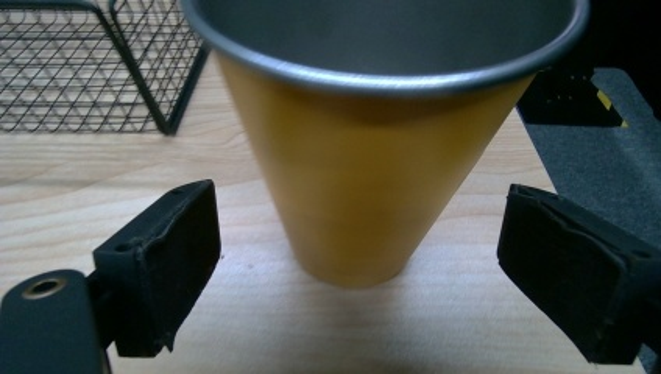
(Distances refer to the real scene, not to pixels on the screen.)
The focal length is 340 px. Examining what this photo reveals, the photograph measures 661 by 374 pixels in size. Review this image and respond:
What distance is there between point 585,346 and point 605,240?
2.0 centimetres

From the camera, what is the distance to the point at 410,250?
5.04 inches

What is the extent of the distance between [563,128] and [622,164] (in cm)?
20.4

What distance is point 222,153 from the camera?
0.195 metres

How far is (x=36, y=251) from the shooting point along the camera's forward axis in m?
0.158

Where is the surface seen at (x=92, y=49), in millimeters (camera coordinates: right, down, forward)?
(-181, -105, 256)

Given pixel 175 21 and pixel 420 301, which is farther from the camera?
pixel 175 21

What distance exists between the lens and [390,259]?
0.123m

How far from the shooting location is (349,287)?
0.147m

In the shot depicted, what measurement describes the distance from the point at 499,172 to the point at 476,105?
147mm

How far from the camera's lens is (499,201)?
175mm

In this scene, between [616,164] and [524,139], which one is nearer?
[524,139]

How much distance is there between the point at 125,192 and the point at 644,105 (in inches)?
66.81

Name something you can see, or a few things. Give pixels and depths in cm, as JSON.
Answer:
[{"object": "orange cup", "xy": [367, 170], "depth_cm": 7.1}]

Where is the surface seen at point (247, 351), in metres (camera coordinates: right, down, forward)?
(-0.033, 0.065, 0.133)

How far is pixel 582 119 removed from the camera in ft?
3.880

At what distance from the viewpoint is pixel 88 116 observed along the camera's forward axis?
0.703ft

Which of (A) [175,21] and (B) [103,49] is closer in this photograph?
(B) [103,49]
